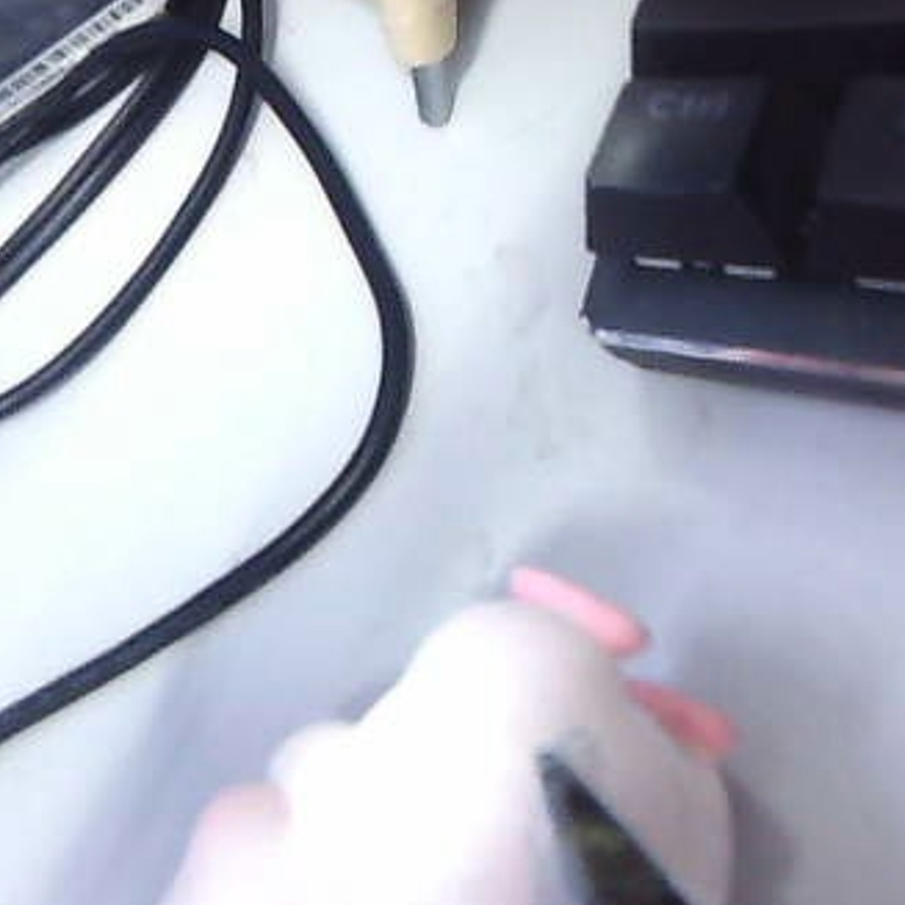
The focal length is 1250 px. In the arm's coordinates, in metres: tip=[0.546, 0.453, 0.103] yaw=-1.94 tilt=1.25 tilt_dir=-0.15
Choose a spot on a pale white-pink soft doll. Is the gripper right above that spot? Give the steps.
Pale white-pink soft doll: pixel (394, 828)
Spot straight below the gripper: (359, 846)
Offset right in the picture ≈ 0.004 m
Offset up in the picture ≈ 0.001 m
Picture right, in the arm's axes = (cos(yaw), sin(yaw)) = (cos(-1.94), sin(-1.94)) = (-0.361, -0.933)
Picture up, in the arm's axes = (-sin(yaw), cos(yaw)) = (0.933, -0.361)
Move = offset right · picture right + offset up · picture up = 0.004 · (-0.361, -0.933) + 0.001 · (0.933, -0.361) = (-0.001, -0.004) m
Target = tip + move = (0.546, 0.453) + (-0.001, -0.004) = (0.545, 0.449) m
Length of the move = √((-0.001)² + (-0.004)²) = 0.004 m
Lined up (within 0.02 m)? 0.004 < 0.02, so yes
